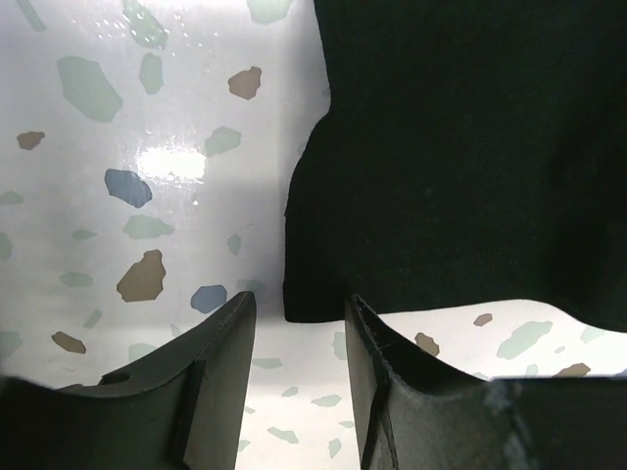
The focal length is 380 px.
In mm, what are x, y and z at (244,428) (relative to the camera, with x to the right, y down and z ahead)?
(-37, 93, 186)

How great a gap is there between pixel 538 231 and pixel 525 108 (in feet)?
0.16

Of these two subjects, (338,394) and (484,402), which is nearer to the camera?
(484,402)

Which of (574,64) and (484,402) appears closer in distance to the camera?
(484,402)

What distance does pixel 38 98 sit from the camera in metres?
0.11

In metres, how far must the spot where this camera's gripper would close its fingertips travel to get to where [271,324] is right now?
0.02

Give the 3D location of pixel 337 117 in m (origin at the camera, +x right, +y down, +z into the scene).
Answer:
(0.006, -0.039, 0.123)

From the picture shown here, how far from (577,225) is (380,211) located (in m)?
0.08

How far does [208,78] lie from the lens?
11.5 centimetres

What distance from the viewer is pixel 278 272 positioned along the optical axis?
0.15 m

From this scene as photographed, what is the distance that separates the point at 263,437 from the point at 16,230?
0.14 meters

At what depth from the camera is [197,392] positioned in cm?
7.3

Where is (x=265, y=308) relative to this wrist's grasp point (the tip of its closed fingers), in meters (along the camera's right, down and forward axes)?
(-0.014, 0.004, 0.007)

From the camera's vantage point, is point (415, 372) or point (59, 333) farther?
point (59, 333)

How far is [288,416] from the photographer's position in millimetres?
185

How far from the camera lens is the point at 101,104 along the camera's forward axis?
0.12m

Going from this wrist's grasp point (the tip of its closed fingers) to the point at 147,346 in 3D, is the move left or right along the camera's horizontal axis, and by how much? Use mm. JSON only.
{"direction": "left", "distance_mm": 64}

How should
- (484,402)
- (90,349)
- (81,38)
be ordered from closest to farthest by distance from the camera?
1. (484,402)
2. (81,38)
3. (90,349)

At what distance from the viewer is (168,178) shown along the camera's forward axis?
0.13m

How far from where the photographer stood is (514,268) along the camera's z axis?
6.13 inches

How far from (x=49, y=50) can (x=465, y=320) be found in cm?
17.8

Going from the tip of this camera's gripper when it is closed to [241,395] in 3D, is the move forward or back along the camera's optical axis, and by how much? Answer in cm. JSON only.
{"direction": "back", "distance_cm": 3.2}

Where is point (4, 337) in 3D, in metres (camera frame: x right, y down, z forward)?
(-0.125, 0.039, 0.150)

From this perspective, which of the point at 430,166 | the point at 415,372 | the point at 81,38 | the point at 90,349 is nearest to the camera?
the point at 415,372

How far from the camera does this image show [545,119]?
129 millimetres

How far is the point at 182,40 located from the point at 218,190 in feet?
0.15

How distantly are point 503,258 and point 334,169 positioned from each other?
0.08 meters
